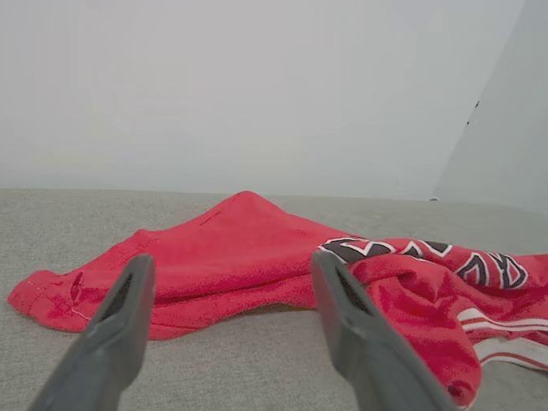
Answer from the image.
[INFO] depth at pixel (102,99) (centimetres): 48.7
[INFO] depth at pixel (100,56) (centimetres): 46.1
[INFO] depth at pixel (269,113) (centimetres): 60.3
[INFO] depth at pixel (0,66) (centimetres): 41.9
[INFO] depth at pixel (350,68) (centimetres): 62.4
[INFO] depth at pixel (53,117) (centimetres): 47.1
